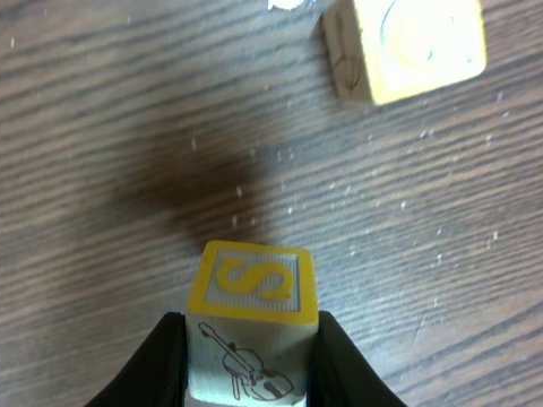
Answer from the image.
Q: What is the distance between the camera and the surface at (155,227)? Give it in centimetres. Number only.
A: 13
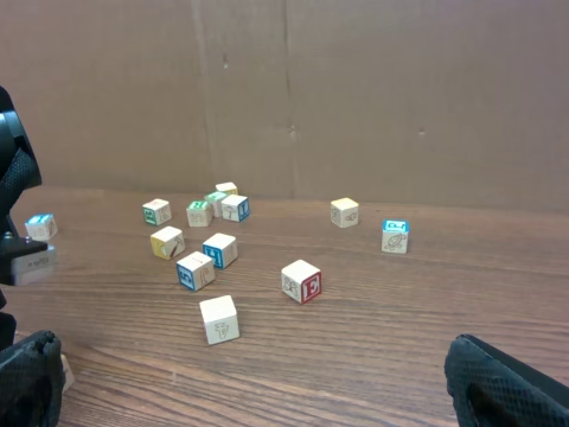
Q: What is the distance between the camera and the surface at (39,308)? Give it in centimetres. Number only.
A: 42
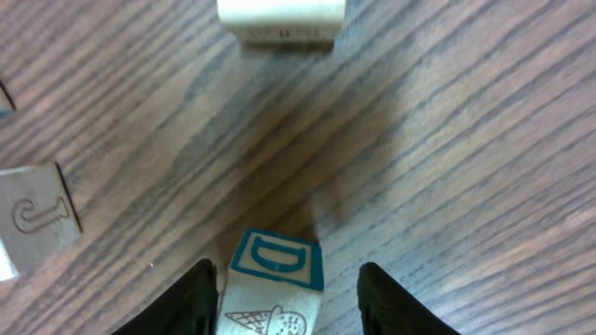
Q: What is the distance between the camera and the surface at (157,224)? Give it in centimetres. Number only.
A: 12
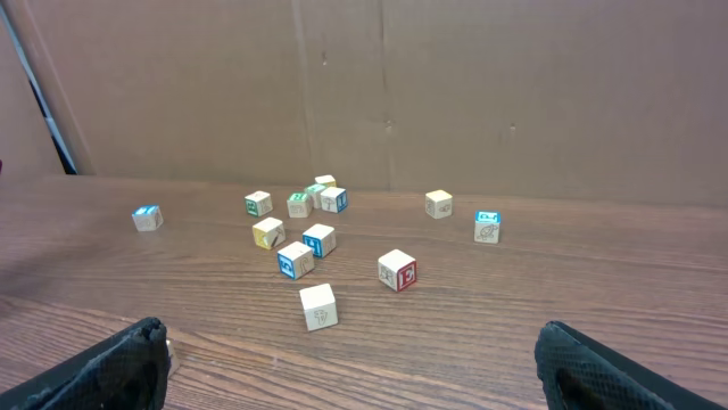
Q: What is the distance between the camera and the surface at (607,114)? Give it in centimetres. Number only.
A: 51
